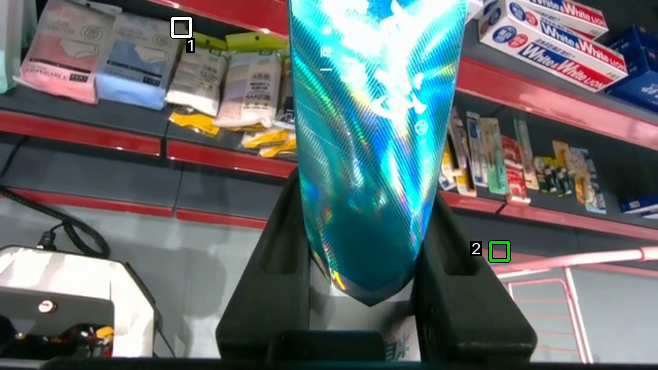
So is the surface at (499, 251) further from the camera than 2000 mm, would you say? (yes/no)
No.
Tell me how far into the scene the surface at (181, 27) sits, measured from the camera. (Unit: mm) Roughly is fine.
It's about 742 mm away.
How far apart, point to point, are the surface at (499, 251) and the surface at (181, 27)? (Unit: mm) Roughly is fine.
My estimate is 1354 mm.
